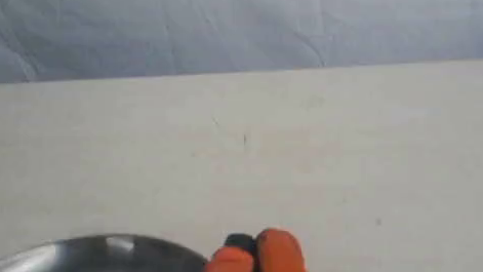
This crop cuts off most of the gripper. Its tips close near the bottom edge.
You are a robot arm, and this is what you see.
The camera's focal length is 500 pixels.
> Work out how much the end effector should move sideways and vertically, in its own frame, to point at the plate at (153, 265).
Left 7.8 cm; down 15.7 cm.
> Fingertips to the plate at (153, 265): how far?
28.9 cm.
